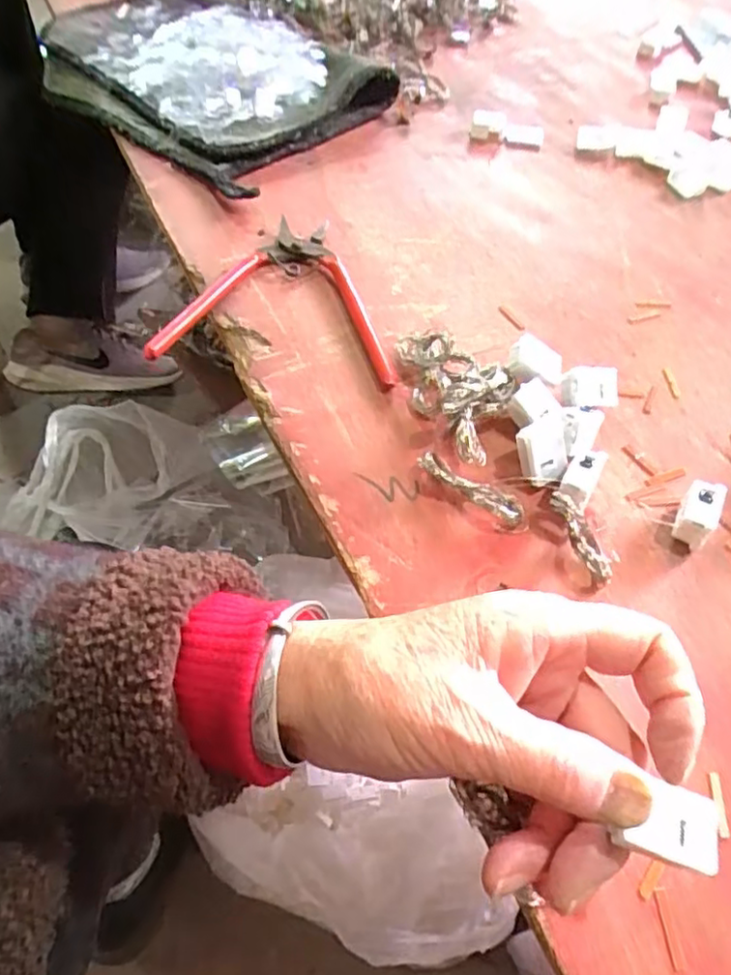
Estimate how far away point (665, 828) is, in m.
0.178
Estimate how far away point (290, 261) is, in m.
0.371
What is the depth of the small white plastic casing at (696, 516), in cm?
29.8
